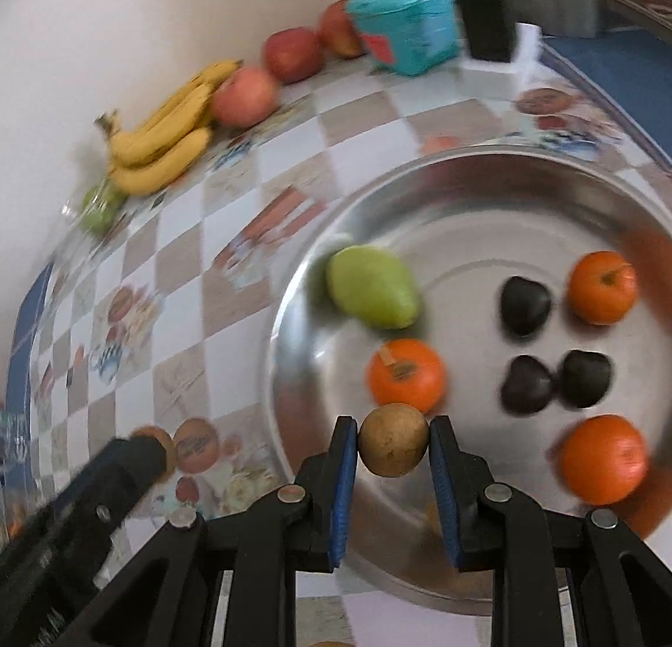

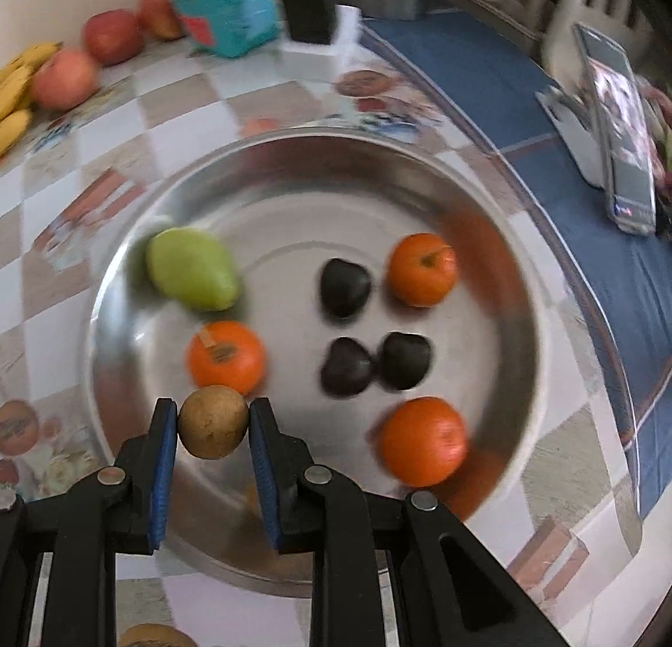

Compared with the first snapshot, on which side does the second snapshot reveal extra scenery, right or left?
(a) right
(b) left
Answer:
a
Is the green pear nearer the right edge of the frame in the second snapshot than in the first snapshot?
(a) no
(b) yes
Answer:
a
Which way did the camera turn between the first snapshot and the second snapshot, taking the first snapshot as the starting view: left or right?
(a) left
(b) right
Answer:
b
